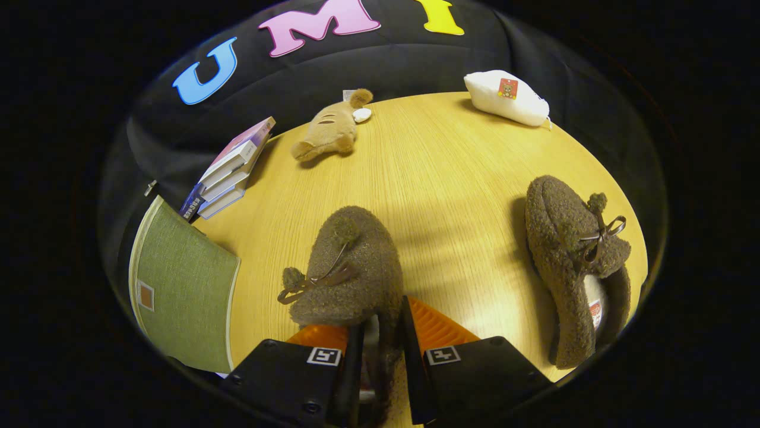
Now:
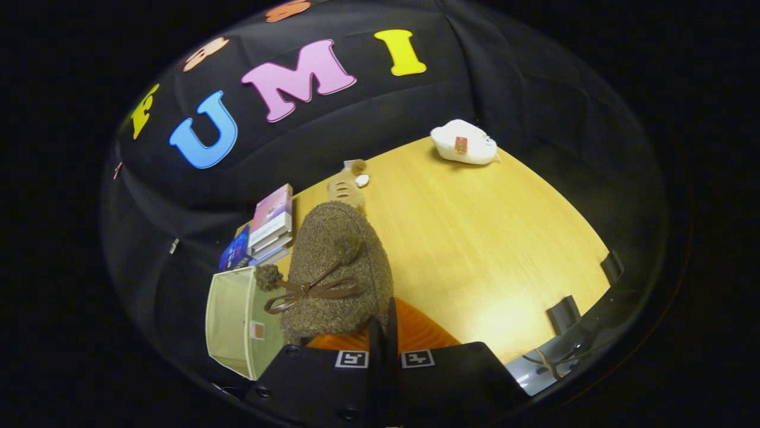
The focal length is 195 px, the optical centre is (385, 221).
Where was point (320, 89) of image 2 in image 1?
[337, 30]
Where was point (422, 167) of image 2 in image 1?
[448, 114]
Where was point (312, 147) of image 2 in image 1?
[314, 83]
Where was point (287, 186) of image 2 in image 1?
[269, 119]
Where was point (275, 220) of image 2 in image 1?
[235, 151]
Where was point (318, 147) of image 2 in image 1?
[321, 83]
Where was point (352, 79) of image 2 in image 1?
[377, 25]
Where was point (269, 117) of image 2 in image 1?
[273, 53]
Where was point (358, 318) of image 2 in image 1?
on the gripper
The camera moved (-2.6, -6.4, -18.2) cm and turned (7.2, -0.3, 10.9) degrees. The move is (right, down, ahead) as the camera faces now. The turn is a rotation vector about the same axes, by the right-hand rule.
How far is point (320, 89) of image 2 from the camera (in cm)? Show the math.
Match in image 1: (337, 30)
Lens distortion: too large to triangulate
Depth by eye ≈ 50.9 cm
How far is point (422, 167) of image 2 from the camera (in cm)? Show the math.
Match in image 1: (448, 114)
Lens distortion: too large to triangulate
Depth by eye ≈ 57.7 cm
